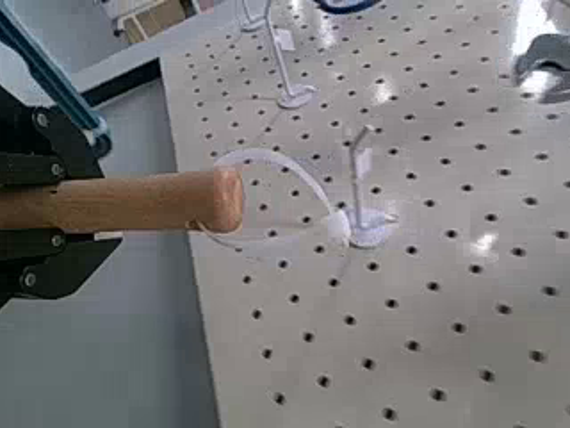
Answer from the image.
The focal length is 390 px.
In the real scene, the handle at pixel (105,202) and pixel (196,246) are separated by 21.4 cm, point to point.
The range from the camera to the handle at pixel (105,202) is 10.6 cm.
From the lens, pixel (173,264) is about 35.8 cm away.
The segment joining pixel (177,84) and pixel (173,264) has a length of 23.4 cm.
Seen from the camera, pixel (433,227) lies at a depth of 27.0 cm.
